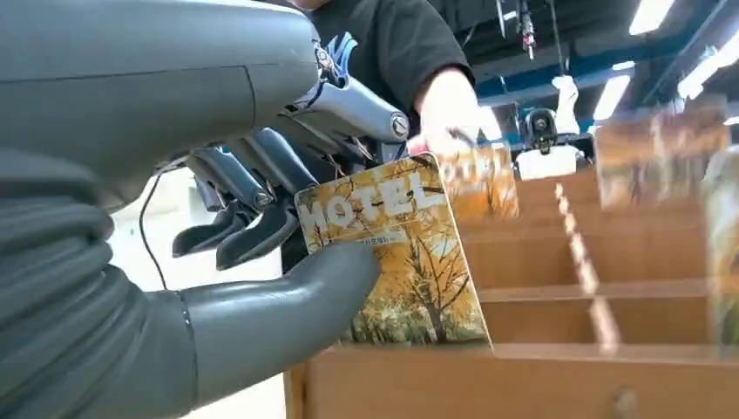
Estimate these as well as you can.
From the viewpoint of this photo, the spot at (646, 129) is 0.17 m away.
